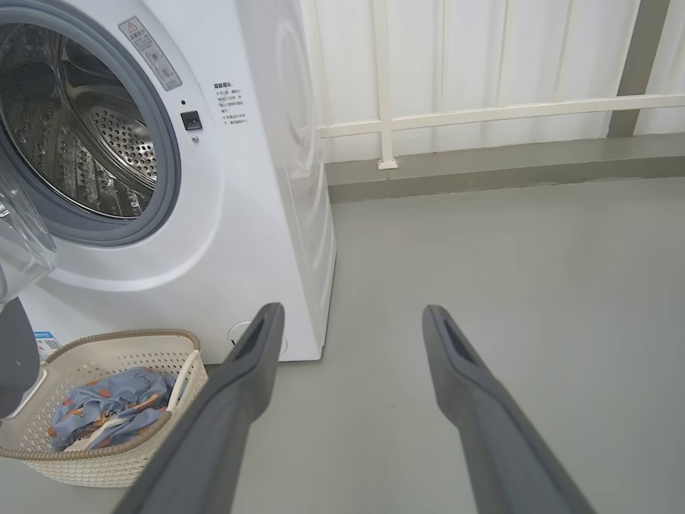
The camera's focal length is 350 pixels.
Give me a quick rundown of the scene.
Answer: A white front-loading washing machine stands on a grey floor with its round door open. A woven-look cream basket with some blue patterned fabric in it sits in front of the machine. Behind are a pale railing and a low grey kerb, and two grey gripper fingers reach in from the bottom.
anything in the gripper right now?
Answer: No, the fingers are open with nothing between them.
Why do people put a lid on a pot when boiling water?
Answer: The lid traps heat, so the water boils faster.
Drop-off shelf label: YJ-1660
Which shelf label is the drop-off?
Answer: The drop-off shelf label is YJ-1660.
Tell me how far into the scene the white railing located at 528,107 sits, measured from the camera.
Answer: 1098 mm.
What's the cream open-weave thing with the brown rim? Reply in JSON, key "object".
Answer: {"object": "laundry basket"}
